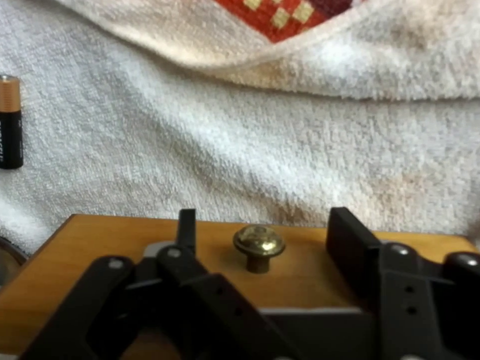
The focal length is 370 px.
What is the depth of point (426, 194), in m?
0.174
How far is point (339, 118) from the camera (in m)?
0.166
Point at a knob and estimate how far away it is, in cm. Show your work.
Pixel: (259, 242)
Opposite edges: (237, 231), (270, 258)
Size in pixels = √((270 − 237)² + (258 − 231)²) = 43 px
True size ≈ 1.8 cm
Depth = focal length × true size ÷ size in pixels = 370 × 1.8 ÷ 43 = 15.5 cm
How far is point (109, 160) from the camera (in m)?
0.198
